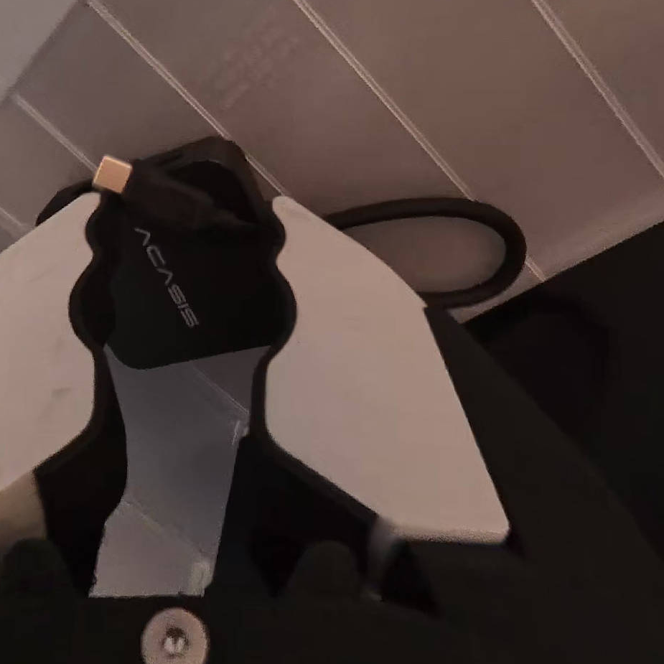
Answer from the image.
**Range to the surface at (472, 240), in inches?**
It's about 6.3 inches away.

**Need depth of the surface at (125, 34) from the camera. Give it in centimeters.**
About 12.1 centimeters.

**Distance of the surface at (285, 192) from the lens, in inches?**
It's 5.9 inches away.

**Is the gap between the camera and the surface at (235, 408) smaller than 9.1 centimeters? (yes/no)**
no

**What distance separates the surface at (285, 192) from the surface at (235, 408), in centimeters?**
Just about 8.7 centimeters.

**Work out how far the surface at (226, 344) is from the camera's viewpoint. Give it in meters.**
Looks like 0.168 meters.

